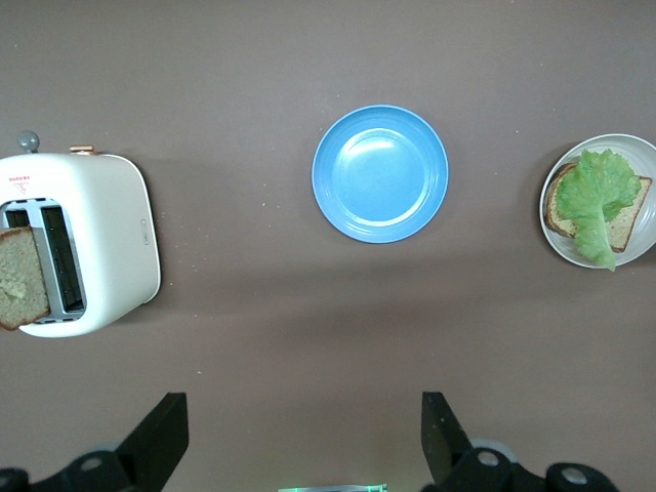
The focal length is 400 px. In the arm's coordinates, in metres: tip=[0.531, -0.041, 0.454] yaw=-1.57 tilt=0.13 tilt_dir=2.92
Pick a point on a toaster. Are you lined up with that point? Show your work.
Toaster: pixel (104, 227)
Going straight down, the gripper lands at: (333, 226)
Offset right in the picture: about -0.275 m
Offset up in the picture: about 0.027 m
Picture right, in the arm's axes = (cos(yaw), sin(yaw)) = (cos(-1.57), sin(-1.57)) = (0.001, -1.000)
Picture up, in the arm's axes = (-sin(yaw), cos(yaw)) = (1.000, 0.001)
Move = offset right * picture right + offset up * picture up = -0.275 * (0.001, -1.000) + 0.027 * (1.000, 0.001) = (0.027, 0.275) m
Target = tip + move = (0.531, -0.041) + (0.027, 0.275) = (0.558, 0.234) m
Distance to move = sqrt(0.027^2 + 0.275^2) = 0.276 m
Lined up (within 0.02 m)? 0.276 >= 0.02, so no
